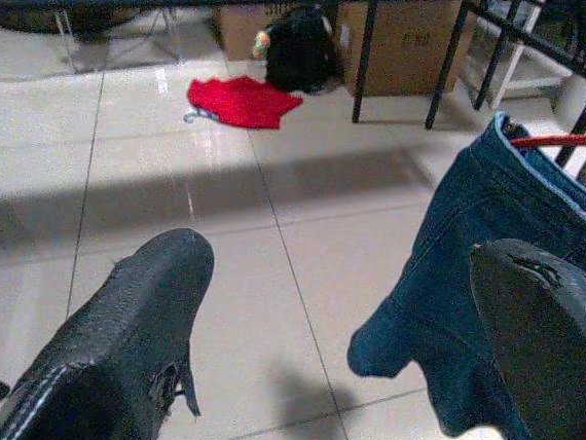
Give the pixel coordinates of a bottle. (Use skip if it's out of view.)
skip
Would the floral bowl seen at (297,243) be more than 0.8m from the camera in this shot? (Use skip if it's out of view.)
skip
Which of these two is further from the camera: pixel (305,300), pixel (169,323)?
pixel (305,300)
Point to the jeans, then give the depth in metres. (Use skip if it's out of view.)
(449,243), 0.37m
